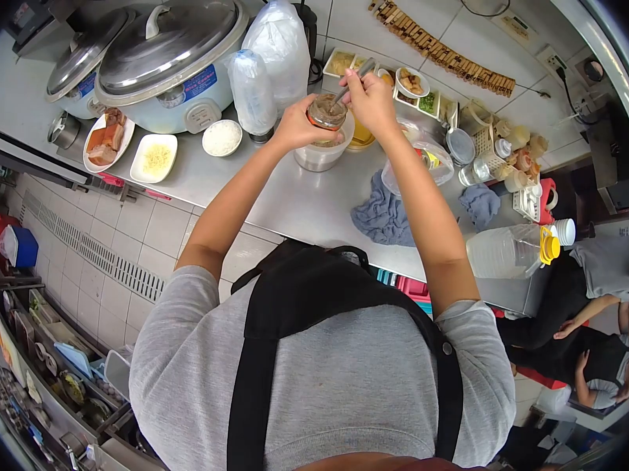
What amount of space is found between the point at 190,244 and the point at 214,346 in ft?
0.669

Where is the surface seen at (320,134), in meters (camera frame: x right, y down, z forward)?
(0.011, -0.175, 0.392)

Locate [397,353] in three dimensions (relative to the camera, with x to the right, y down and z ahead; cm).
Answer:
(7.8, 11.1, 20.0)

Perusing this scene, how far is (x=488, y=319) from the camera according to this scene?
0.749 feet

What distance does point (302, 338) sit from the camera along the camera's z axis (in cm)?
20.5

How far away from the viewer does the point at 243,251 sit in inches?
54.08

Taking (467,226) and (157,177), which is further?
(467,226)

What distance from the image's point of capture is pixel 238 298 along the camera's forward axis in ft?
0.796

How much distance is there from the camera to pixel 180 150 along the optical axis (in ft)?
1.929

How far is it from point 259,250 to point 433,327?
1243mm

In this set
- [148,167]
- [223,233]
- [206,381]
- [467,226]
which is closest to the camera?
[206,381]

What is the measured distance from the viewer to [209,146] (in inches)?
21.28

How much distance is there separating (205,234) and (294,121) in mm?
238

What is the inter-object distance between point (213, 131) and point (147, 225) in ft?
3.820

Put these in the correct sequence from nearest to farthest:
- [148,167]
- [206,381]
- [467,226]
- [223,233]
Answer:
[206,381], [223,233], [148,167], [467,226]

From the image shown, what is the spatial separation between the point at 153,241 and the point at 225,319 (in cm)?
144.9

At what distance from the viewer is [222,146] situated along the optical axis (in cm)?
54.3

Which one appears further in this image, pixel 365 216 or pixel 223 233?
pixel 365 216

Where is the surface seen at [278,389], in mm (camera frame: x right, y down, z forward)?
(-27, 116, 154)

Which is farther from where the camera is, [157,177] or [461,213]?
[461,213]

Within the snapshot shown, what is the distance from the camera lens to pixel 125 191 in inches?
45.48

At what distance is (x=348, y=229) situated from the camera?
2.161 feet

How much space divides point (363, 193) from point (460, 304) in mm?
481
